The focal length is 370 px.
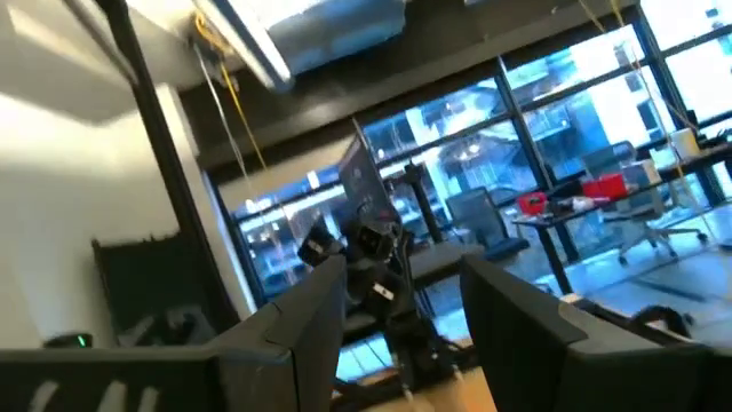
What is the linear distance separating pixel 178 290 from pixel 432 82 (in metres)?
2.98

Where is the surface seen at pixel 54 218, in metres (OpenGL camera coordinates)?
(-2.195, -0.080, -2.525)

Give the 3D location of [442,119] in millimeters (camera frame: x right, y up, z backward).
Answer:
(684, 863, -3693)

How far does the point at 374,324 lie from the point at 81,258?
2515 millimetres

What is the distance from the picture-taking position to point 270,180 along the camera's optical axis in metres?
3.73

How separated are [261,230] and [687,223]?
396.8 centimetres

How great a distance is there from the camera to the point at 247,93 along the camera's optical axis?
3582mm

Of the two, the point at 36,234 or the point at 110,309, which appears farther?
the point at 110,309

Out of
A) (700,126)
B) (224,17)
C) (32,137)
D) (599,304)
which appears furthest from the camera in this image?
(700,126)

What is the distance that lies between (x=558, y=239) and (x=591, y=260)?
1.315ft

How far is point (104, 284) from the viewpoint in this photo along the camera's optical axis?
2620 mm

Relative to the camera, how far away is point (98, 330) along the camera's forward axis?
8.378ft

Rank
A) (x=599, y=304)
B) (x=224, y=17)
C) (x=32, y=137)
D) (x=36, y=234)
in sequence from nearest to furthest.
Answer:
(x=599, y=304), (x=224, y=17), (x=36, y=234), (x=32, y=137)

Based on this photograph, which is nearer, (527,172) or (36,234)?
(36,234)

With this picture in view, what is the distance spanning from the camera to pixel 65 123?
2890 millimetres

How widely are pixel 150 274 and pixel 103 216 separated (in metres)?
0.58

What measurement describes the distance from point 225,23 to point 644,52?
12.785ft

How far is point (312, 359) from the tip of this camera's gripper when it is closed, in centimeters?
4.7

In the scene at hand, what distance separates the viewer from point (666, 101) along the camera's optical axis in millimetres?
3603

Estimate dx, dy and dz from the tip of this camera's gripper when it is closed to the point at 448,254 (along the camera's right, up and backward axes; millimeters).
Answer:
(263, -156, -1236)

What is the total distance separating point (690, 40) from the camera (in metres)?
3.59

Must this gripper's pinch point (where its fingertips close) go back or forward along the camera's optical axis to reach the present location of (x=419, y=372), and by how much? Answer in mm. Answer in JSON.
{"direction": "forward", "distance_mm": 651}

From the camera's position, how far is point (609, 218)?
3513mm

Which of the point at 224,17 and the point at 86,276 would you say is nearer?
the point at 224,17

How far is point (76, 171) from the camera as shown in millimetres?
2823

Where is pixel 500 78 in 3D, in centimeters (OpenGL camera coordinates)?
(125.5, 126.4, -365.4)

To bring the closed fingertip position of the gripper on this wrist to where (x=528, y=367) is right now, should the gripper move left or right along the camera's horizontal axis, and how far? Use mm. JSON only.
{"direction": "right", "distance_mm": 19}
